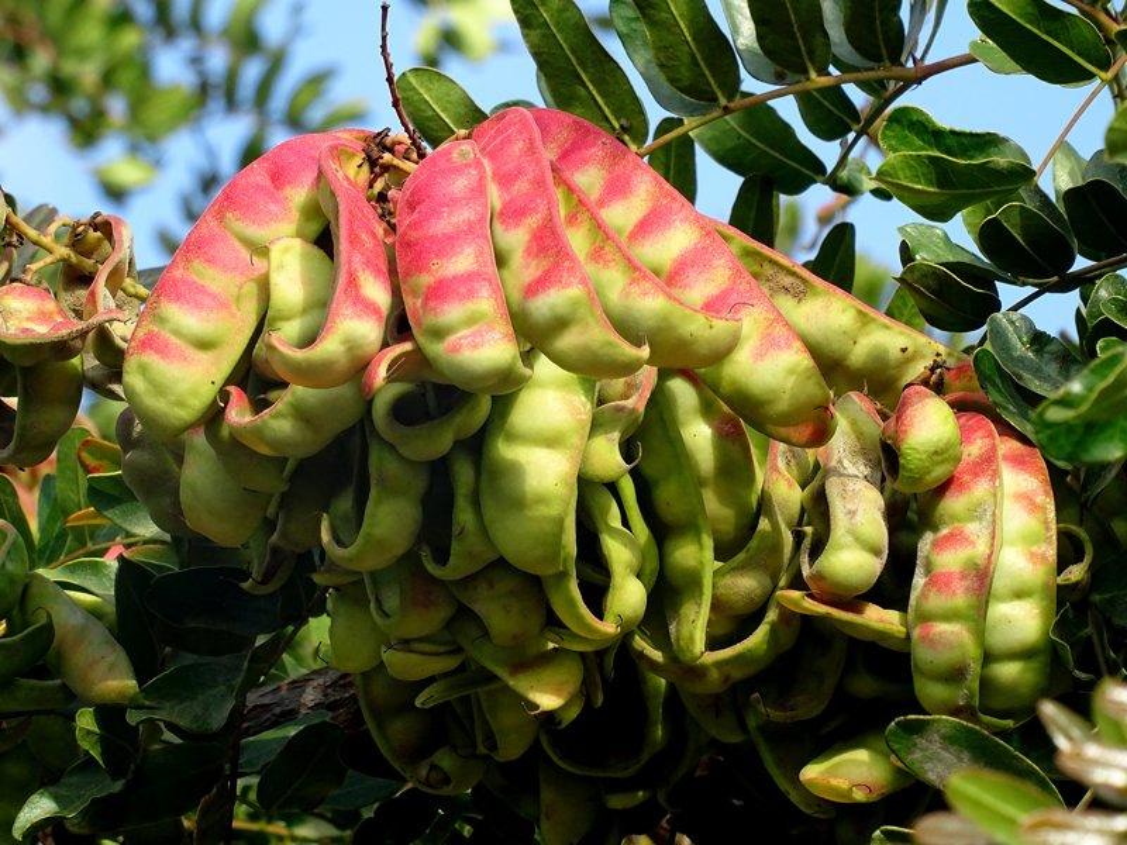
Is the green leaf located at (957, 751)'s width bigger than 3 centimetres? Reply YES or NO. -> NO
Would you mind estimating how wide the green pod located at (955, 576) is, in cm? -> 1.8 centimetres
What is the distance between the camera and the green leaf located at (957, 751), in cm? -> 62.6 centimetres
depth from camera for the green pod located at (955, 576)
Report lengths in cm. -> 63.7 centimetres
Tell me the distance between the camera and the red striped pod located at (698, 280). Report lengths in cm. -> 62.6 centimetres
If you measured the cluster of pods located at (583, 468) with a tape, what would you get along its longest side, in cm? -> 22.1 centimetres
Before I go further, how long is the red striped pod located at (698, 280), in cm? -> 9.9 centimetres
